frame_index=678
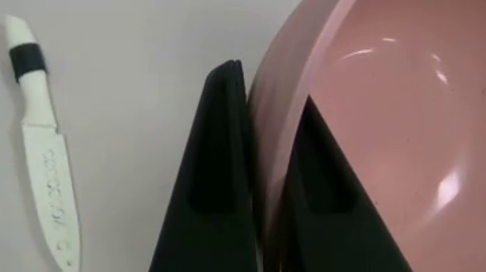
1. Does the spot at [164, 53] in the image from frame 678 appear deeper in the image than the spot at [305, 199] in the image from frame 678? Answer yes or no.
Yes.
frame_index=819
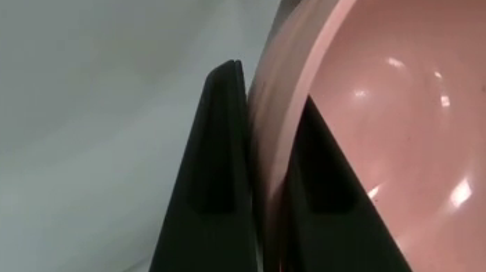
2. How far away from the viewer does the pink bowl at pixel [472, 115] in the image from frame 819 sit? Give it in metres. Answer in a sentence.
It's roughly 0.166 m from the lens.
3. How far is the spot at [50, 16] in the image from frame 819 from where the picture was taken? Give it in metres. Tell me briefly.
About 0.166 m.
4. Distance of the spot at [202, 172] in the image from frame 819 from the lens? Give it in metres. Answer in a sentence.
It's 0.085 m away.
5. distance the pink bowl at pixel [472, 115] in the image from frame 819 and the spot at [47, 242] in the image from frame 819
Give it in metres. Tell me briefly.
Somewhere around 0.295 m.
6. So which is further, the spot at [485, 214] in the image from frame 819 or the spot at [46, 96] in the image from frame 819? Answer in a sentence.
The spot at [46, 96] in the image from frame 819 is the more distant one.
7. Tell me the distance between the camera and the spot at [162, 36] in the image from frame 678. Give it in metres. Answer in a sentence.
The camera is 0.321 m from the spot at [162, 36] in the image from frame 678.
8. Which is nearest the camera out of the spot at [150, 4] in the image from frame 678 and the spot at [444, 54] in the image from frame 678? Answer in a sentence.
The spot at [444, 54] in the image from frame 678 is closest.
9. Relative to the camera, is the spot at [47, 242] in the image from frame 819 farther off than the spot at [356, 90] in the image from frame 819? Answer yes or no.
Yes.
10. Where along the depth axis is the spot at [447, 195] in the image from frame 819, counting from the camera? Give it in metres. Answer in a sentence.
It's about 0.170 m away.
